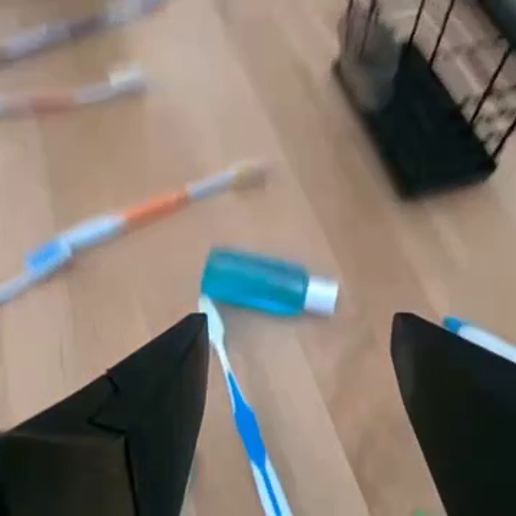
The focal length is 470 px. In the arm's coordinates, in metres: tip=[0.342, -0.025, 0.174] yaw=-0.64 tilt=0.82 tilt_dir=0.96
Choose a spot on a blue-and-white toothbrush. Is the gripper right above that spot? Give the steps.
Blue-and-white toothbrush: pixel (263, 467)
Spot straight below the gripper: (289, 426)
Offset right in the image ≈ -0.016 m
Offset up in the image ≈ -0.024 m
Image right, in the arm's axes = (cos(yaw), sin(yaw)) = (cos(-0.64), sin(-0.64)) = (0.802, -0.597)
Image up, in the arm's axes = (-sin(yaw), cos(yaw)) = (0.597, 0.802)
Move = offset right × image right + offset up × image up = -0.016 × (0.802, -0.597) + (-0.024) × (0.597, 0.802) = (-0.027, -0.010) m
Target = tip + move = (0.342, -0.025) + (-0.027, -0.010) = (0.315, -0.035) m
Distance to move = √((-0.027)² + (-0.010)²) = 0.029 m
Lined up (within 0.02 m)? 0.029 ≥ 0.02, so no
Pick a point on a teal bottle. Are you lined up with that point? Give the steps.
Teal bottle: pixel (257, 281)
Spot straight below the gripper: (289, 426)
Offset right in the image ≈ -0.020 m
Offset up in the image ≈ 0.089 m
Image right, in the arm's axes = (cos(yaw), sin(yaw)) = (cos(-0.64), sin(-0.64)) = (0.802, -0.597)
Image up, in the arm's axes = (-sin(yaw), cos(yaw)) = (0.597, 0.802)
Move = offset right × image right + offset up × image up = -0.020 × (0.802, -0.597) + 0.089 × (0.597, 0.802) = (0.037, 0.083) m
Target = tip + move = (0.342, -0.025) + (0.037, 0.083) = (0.379, 0.058) m
Distance to move = √(0.037² + 0.083²) = 0.091 m
Lined up (within 0.02 m)? 0.091 ≥ 0.02, so no
